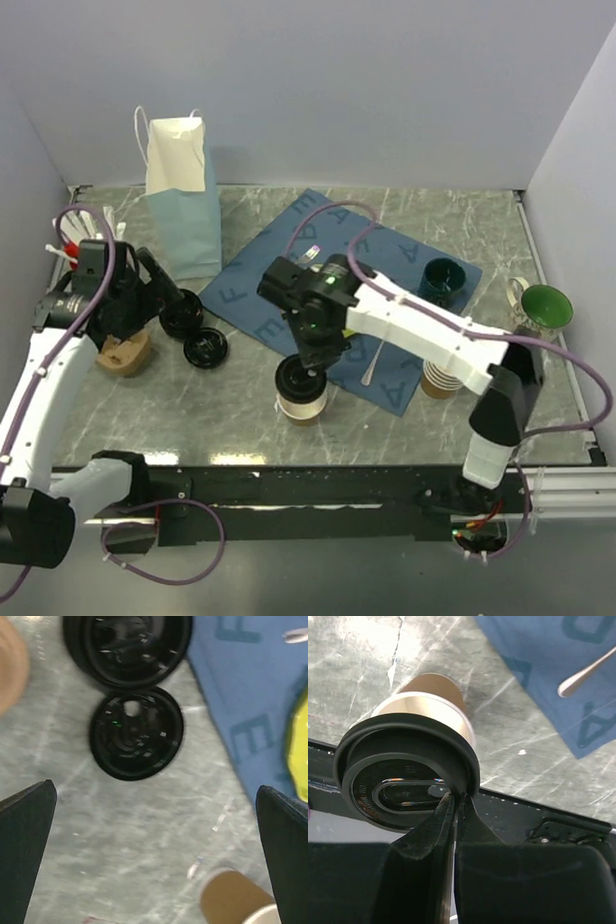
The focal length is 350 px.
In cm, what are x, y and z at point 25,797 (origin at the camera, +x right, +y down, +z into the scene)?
(-4.5, 0.9, 12.5)

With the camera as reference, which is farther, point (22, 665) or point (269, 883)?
point (269, 883)

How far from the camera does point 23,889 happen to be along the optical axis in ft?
0.406

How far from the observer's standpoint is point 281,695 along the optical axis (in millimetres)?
379

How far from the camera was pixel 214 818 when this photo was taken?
1.326 feet

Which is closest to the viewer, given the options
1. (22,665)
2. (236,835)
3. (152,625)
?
(22,665)

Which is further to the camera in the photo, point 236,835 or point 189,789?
point 236,835

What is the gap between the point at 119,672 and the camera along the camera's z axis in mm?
256

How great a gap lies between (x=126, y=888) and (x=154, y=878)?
3.2 cm

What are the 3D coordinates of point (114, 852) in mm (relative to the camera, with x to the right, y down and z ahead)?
(-40, 84, 370)

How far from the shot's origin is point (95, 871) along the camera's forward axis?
0.368m

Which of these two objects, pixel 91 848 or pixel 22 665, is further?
pixel 91 848

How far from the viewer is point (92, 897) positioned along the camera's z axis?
378mm

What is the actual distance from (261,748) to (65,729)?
213 millimetres

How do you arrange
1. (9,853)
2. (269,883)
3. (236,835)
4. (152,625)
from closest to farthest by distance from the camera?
(9,853), (152,625), (236,835), (269,883)

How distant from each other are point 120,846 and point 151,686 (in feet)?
0.575

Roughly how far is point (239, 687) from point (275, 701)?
50 mm

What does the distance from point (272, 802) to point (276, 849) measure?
0.054ft

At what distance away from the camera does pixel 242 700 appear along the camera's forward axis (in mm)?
363

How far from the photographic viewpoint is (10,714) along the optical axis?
29.2 cm

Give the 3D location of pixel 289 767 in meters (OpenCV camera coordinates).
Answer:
(0.155, -0.003, 0.397)

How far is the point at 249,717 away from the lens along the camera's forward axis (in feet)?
1.223

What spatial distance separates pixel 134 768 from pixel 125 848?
0.095m
